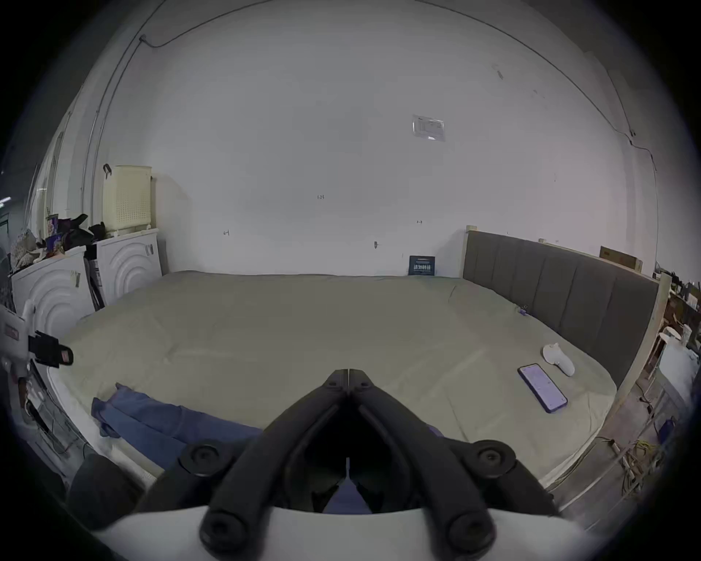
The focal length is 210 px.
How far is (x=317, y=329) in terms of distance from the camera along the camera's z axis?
0.612m

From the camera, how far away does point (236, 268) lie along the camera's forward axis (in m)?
1.247

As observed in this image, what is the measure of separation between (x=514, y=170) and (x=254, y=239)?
75.17 inches

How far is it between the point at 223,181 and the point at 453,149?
1.503 meters

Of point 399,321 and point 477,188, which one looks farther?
point 477,188

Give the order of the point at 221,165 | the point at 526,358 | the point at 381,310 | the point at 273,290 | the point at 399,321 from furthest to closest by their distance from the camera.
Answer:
the point at 221,165 > the point at 273,290 > the point at 381,310 > the point at 399,321 > the point at 526,358

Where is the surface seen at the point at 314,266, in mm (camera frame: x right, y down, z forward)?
(-223, -87, 1258)

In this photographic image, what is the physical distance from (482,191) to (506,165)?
348 millimetres

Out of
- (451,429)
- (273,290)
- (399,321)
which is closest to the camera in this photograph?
(451,429)

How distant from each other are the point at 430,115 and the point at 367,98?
41.0cm

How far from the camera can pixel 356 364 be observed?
0.462 metres

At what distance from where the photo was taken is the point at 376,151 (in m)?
1.071

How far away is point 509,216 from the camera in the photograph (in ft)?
3.853

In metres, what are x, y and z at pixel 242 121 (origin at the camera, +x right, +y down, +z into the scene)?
(-0.703, -1.041, 0.975)

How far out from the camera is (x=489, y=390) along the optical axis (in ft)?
1.139

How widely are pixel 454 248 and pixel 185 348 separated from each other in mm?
1449

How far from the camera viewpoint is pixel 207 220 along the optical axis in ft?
3.785

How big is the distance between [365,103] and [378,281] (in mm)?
1101

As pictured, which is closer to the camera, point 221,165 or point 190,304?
point 190,304

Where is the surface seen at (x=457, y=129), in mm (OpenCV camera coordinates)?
(706, -1001, 1010)

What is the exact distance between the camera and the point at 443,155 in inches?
42.26

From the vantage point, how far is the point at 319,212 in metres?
1.172
